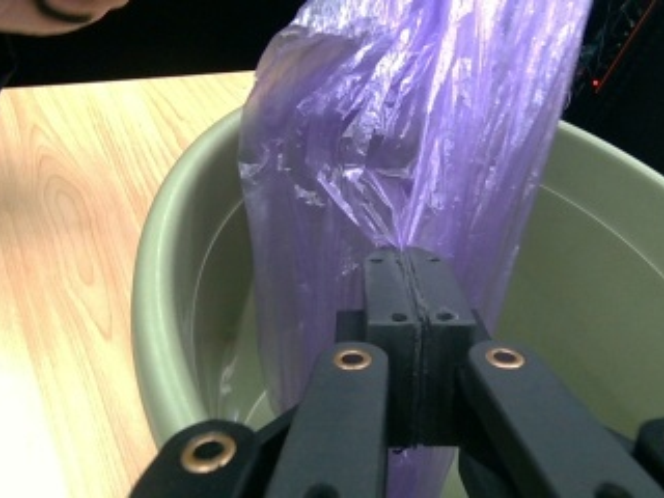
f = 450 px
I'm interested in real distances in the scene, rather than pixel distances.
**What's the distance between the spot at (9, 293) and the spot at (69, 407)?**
99 mm

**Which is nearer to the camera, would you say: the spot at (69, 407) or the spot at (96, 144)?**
the spot at (69, 407)

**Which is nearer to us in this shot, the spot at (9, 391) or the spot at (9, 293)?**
the spot at (9, 391)

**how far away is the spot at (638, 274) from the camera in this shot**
198 mm

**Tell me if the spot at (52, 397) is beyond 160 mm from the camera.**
yes

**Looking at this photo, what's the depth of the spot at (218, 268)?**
158 mm

